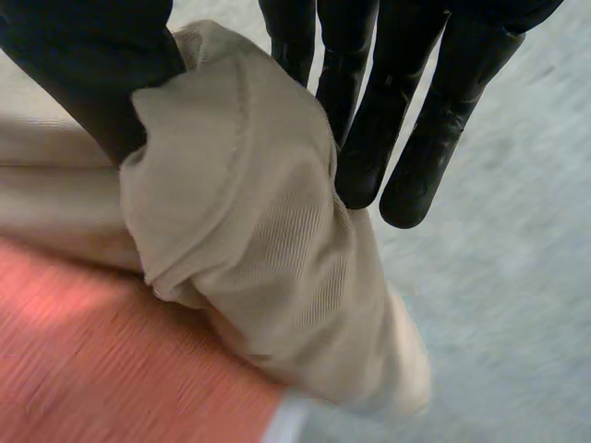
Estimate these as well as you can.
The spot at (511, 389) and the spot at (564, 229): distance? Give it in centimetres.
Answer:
25.8 centimetres.
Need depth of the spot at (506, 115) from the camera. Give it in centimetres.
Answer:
51.2 centimetres.
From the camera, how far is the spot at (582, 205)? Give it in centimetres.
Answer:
50.3 centimetres.
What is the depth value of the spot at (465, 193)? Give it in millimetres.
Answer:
537 millimetres.
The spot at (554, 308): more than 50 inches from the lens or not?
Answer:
No.
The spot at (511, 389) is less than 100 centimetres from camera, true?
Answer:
Yes.
